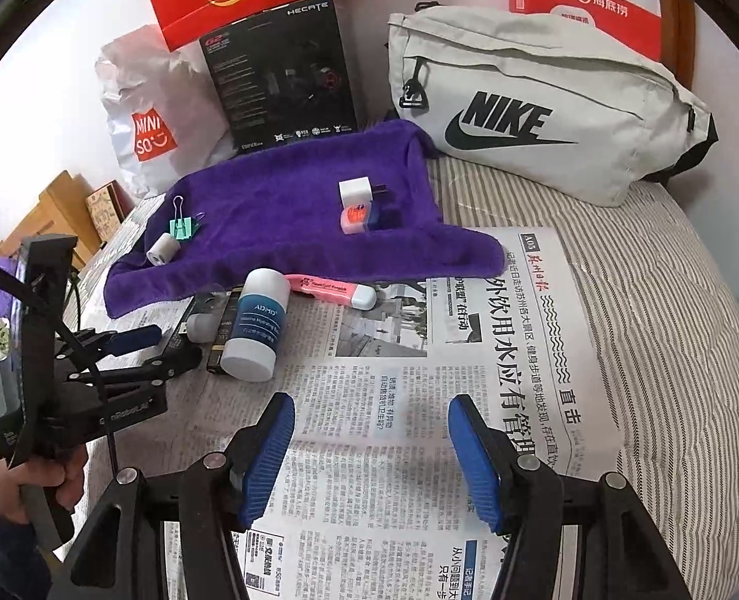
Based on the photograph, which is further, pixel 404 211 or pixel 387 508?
pixel 404 211

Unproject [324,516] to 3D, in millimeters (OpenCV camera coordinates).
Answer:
(-24, 114, 137)

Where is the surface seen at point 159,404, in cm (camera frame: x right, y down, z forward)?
(-12.5, 6.0, 14.9)

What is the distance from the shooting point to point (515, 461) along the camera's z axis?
7.2 cm

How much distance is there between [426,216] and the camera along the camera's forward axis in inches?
8.91

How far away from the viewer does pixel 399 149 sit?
334 mm

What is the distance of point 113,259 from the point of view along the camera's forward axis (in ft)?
1.189

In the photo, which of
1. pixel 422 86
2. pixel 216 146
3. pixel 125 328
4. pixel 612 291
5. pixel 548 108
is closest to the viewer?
pixel 612 291

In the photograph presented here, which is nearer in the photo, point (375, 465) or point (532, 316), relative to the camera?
point (375, 465)

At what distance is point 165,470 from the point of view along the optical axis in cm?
15.8

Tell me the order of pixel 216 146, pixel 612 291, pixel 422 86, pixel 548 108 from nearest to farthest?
1. pixel 612 291
2. pixel 548 108
3. pixel 422 86
4. pixel 216 146

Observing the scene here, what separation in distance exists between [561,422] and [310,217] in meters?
0.276

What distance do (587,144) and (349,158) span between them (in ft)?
0.896

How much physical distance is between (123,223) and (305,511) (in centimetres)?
57.1

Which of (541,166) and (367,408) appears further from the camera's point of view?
(541,166)

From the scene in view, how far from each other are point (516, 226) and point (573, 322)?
0.114 metres

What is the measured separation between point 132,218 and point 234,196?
0.856 ft

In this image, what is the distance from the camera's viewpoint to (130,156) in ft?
1.254

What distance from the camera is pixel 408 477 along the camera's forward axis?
0.476ft

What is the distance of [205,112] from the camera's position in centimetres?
38.7

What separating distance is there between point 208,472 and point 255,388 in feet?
0.452

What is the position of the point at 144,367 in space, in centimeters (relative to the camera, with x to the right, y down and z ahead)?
(-14.4, 4.1, 16.1)

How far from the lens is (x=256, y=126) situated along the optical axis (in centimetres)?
42.9
